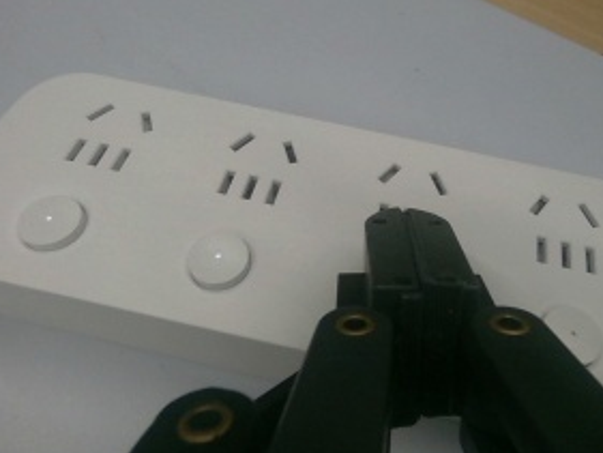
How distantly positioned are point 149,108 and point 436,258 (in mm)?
98

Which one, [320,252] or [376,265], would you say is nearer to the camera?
[376,265]

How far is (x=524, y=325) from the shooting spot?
0.221 ft

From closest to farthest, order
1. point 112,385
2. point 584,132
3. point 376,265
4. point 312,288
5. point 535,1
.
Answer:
point 376,265 < point 312,288 < point 112,385 < point 584,132 < point 535,1

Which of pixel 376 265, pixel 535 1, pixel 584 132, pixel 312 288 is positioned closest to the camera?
pixel 376 265

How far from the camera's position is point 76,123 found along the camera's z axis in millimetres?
135

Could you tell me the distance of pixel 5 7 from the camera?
21.3 cm

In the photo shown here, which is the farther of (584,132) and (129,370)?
(584,132)

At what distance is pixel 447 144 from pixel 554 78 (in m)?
0.065

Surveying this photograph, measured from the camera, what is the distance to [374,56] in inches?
7.71

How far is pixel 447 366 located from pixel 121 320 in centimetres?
7.7

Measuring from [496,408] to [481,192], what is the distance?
74 millimetres

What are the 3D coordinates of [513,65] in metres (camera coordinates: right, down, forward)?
(0.093, -0.070, 0.193)

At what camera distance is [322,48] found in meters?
0.198

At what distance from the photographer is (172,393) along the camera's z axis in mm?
128

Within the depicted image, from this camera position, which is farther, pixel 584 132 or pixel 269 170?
pixel 584 132

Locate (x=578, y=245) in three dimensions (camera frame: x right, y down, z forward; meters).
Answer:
(0.072, 0.005, 0.114)

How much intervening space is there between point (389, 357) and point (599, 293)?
0.074 metres

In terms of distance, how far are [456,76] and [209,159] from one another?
11.8cm

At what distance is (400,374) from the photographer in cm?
7.5

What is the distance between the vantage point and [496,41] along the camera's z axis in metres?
0.201

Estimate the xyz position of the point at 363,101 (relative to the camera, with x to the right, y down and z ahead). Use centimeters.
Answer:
(2.5, -4.9, 18.3)

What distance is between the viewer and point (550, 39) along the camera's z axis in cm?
20.1
